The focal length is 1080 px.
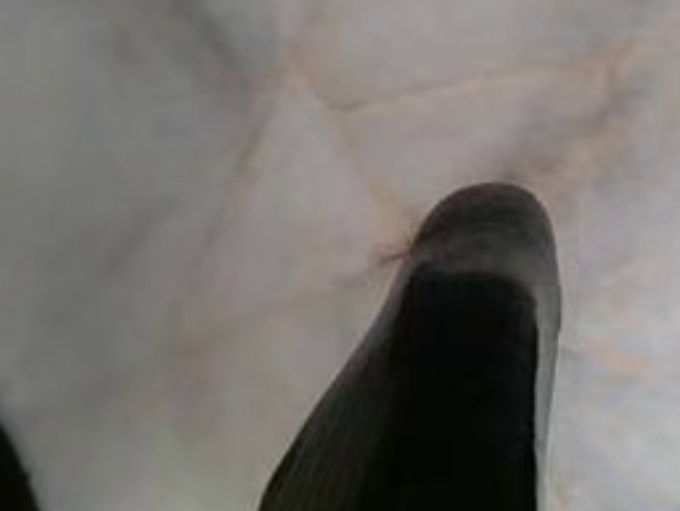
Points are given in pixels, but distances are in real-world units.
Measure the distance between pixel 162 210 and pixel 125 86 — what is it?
0.280 feet

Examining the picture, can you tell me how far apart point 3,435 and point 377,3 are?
0.35 metres

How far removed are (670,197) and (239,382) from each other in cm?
28.7

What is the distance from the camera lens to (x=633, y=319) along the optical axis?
2.097ft

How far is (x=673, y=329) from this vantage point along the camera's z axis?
2.083 ft

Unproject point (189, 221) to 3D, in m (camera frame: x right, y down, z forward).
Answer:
(-0.092, -0.023, 0.691)

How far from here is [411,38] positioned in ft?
2.21

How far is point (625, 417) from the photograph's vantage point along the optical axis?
63.6 centimetres

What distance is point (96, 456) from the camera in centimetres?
69.0

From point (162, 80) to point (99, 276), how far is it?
129mm

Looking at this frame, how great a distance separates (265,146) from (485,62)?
0.15 m

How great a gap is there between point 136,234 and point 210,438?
134mm

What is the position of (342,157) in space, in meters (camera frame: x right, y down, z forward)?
(0.003, -0.062, 0.677)

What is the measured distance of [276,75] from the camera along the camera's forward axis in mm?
688

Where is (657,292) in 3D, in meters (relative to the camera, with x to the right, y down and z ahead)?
(0.193, 0.023, 0.638)

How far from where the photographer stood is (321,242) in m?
0.68

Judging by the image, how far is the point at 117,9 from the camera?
71.2 centimetres

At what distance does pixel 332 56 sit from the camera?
683mm
